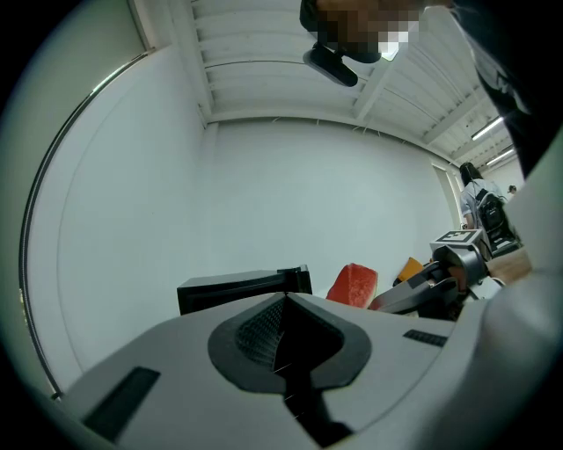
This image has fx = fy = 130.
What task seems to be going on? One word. Unclear
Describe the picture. A fisheye view from a gripper shows a red wedge-shaped item, a black box-like object and some equipment in front of a white wall, with a person in the background at right and a white beamed ceiling above.
Checking: how far is point (213, 116) from my camera right now in inches? 45.3
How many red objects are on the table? Just one
